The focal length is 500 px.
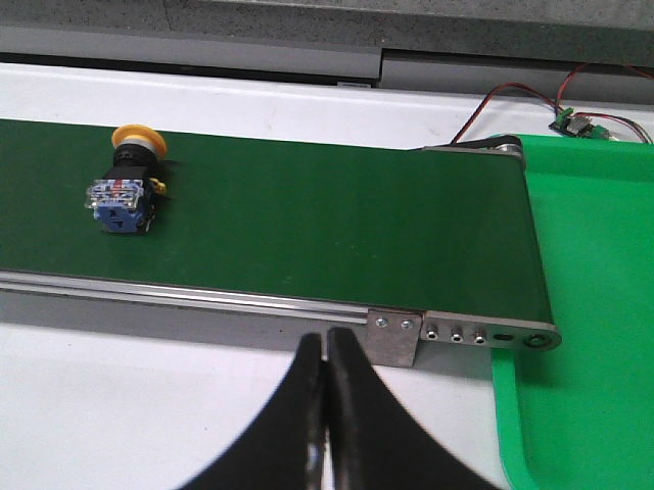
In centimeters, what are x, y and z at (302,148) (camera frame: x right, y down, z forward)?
(-1.6, -6.7, 39.6)

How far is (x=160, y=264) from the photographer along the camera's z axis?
324mm

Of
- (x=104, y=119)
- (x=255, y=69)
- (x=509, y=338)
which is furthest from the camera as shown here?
(x=255, y=69)

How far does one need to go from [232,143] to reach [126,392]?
0.20m

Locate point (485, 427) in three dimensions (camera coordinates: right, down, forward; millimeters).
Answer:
(104, 125, 325)

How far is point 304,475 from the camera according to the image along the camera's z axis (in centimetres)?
6.3

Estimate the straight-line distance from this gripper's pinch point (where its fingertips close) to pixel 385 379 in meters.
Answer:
0.24

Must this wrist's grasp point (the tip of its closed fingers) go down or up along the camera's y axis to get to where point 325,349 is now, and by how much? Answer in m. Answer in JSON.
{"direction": "down", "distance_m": 0.021}

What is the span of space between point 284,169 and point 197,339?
0.14m

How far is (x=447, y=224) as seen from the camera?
346 mm

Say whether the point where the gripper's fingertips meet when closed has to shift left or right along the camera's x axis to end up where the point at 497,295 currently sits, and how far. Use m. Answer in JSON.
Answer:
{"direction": "right", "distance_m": 0.102}

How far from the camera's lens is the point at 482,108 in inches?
19.84

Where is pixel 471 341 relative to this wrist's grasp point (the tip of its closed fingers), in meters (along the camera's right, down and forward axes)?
(0.085, 0.033, 0.186)

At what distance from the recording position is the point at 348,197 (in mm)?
363

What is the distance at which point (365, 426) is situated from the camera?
0.245ft

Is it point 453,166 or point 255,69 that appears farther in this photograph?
point 255,69

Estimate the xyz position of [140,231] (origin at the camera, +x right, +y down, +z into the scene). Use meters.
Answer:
(-0.124, -0.001, 0.342)

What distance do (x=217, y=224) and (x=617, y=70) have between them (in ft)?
1.45

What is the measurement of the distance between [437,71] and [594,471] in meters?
0.40

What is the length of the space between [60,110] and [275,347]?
37.2cm

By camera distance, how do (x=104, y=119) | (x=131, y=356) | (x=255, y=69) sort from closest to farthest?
(x=131, y=356)
(x=104, y=119)
(x=255, y=69)

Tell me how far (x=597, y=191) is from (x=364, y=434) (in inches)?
17.90

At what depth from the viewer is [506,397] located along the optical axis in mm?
309

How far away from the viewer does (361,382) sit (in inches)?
3.45

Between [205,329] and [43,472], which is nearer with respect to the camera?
[43,472]

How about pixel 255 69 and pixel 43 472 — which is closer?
pixel 43 472

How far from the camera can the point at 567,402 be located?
1.082ft
